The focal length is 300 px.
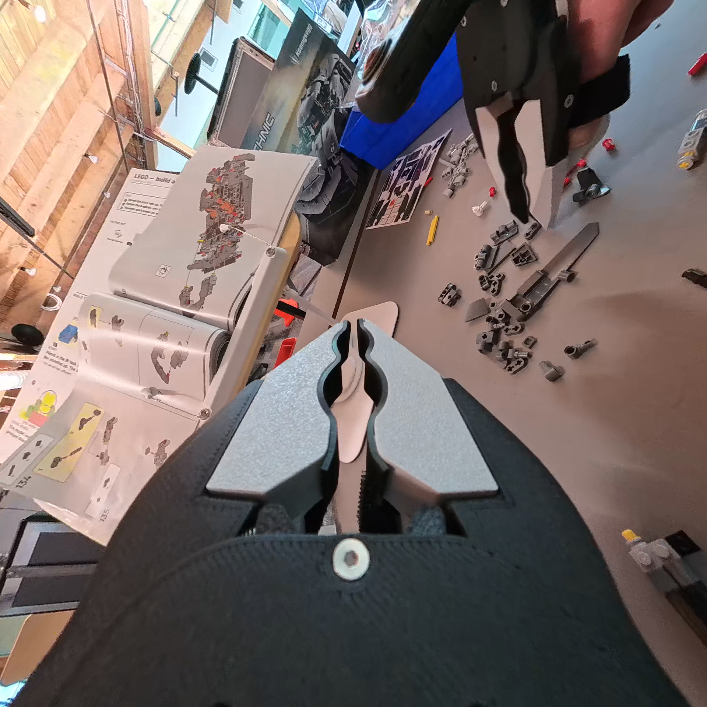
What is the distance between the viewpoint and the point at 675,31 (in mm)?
225

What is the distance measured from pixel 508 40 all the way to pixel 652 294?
0.171 metres

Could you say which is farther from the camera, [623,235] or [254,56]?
[254,56]

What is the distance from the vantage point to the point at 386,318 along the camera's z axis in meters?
0.414

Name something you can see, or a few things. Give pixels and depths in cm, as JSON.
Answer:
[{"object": "sticker sheet", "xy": [405, 183], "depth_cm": 51.6}, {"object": "open instruction booklet", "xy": [160, 306], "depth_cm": 34.9}]

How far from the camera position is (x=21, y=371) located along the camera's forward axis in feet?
13.403

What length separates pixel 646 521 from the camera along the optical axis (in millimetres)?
152

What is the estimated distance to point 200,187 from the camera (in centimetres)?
40.1

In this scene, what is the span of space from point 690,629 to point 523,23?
0.988 feet

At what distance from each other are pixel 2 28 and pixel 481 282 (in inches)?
212.25

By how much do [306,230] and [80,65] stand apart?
243.52 inches

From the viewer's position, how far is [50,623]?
51.69 inches

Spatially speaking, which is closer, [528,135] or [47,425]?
[528,135]

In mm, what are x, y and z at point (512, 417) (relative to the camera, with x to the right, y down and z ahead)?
(121, 49, 226)

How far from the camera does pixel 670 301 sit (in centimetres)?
17.4

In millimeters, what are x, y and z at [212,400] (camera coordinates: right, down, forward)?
(-145, 48, 305)

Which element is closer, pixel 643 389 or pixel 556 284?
pixel 643 389

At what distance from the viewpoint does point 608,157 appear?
9.27 inches
